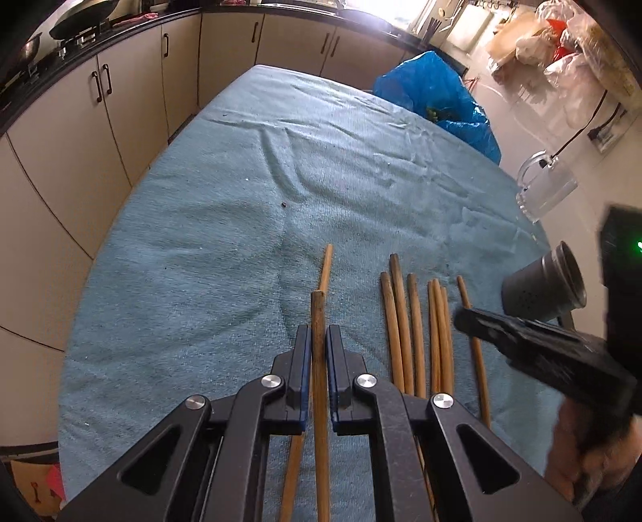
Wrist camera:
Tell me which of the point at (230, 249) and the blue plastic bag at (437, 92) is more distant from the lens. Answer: The blue plastic bag at (437, 92)
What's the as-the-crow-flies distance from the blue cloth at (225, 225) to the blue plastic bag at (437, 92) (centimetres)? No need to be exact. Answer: 74 centimeters
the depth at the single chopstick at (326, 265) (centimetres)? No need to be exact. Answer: 18 centimeters
